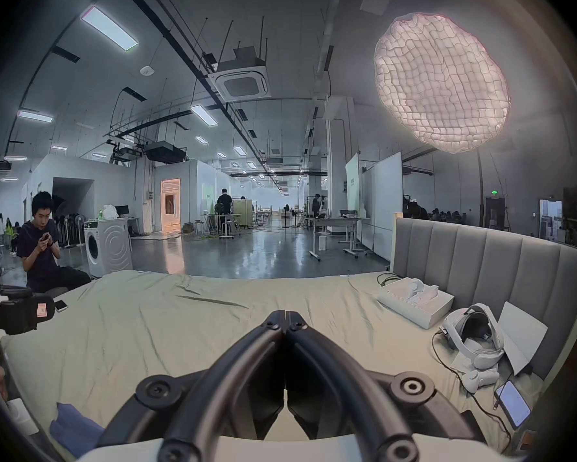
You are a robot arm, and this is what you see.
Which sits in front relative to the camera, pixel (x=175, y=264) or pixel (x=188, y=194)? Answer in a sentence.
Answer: The nearer one is pixel (x=175, y=264).
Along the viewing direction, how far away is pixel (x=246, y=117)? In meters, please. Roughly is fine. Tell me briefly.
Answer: Roughly 6.4 m.
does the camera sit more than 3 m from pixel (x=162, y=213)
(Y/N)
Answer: Y
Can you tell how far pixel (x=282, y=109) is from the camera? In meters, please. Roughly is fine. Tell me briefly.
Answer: Looks like 6.0 m.
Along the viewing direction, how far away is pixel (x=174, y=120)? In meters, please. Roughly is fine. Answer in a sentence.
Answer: Pixel (x=174, y=120) sits about 5.3 m away.
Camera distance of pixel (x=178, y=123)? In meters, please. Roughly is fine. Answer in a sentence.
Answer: It's about 5.5 m away.
